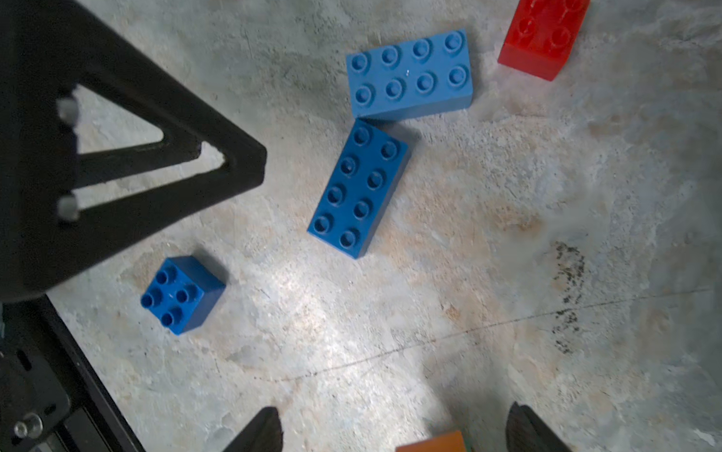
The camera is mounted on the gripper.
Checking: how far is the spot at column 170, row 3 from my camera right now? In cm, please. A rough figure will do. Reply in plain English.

Somewhere near 22 centimetres.

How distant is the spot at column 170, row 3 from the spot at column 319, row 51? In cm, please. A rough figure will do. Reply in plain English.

It's about 11 centimetres.

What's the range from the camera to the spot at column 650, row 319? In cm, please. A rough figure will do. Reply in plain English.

Roughly 16 centimetres.

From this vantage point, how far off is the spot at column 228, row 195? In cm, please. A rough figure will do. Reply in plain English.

Looks like 13 centimetres.

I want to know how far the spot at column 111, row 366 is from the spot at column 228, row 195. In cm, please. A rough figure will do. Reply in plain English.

Somewhere around 19 centimetres.

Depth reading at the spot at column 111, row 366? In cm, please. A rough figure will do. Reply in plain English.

It's roughly 23 centimetres from the lens.

